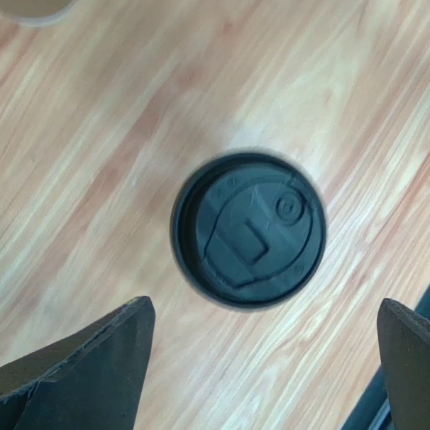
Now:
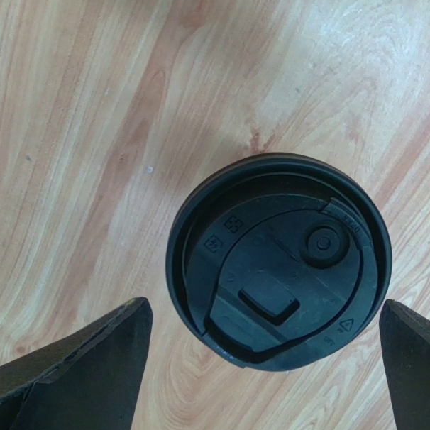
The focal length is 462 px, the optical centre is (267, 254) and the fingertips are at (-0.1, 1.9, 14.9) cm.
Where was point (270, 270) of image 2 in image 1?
[252, 222]
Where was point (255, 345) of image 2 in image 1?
[236, 277]
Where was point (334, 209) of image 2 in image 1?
[297, 183]
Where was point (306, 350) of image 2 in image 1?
[270, 285]
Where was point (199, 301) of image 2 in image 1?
[203, 234]
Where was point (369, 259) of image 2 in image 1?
[316, 224]
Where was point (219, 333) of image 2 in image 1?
[212, 264]
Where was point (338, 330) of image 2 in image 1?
[292, 273]
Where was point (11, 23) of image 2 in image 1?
[50, 58]
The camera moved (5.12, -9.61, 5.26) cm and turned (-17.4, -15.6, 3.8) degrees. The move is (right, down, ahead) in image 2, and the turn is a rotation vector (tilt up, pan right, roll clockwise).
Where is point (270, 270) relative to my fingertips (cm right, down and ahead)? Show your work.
In image 1: (252, 222)
Lens distortion: small
Without the rotation = (252, 222) rotated by (17.4, 15.6, -3.8) degrees = (377, 66)
Shift in y = 66 - 270 = -204 px
Pixels from centre = 66 - 254 = -188 px
Depth = (focal length * move down - pixels from centre * move ahead) / shift = (462 * (-9.61) - (-188) * 5.26) / (-204) = (-4439.82 - (-988.88)) / (-204) = -3450.94 / (-204) = 16.9 cm
Right of the camera = (x - centre x) * depth / focal length = (270 - 267) * 16.9 / 462 = 0.1 cm
Down from the camera = (y - centre y) * depth / focal length = (270 - 254) * 16.9 / 462 = 0.6 cm
Offset = (right, down, depth) - fingertips = (0.1, 0.6, 16.9) - (-0.1, 1.9, 14.9) = (0.2, -1.3, 2.0) cm
Between the fingers? no
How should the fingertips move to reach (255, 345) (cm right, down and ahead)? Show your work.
In image 1: (236, 277)
Lens distortion: small
Without the rotation = (236, 277) rotated by (17.4, 15.6, -3.8) degrees = (362, 130)
Shift in y = 130 - 345 = -215 px
Pixels from centre = 130 - 254 = -124 px
Depth = (focal length * move down - pixels from centre * move ahead) / shift = (462 * (-9.61) - (-124) * 5.26) / (-215) = (-4439.82 - (-652.24)) / (-215) = -3787.58 / (-215) = 17.6 cm
Right of the camera = (x - centre x) * depth / focal length = (255 - 267) * 17.6 / 462 = -0.5 cm
Down from the camera = (y - centre y) * depth / focal length = (345 - 254) * 17.6 / 462 = 3.5 cm
Offset = (right, down, depth) - fingertips = (-0.5, 3.5, 17.6) - (-0.1, 1.9, 14.9) = (-0.4, 1.6, 2.7) cm
Between the fingers? no
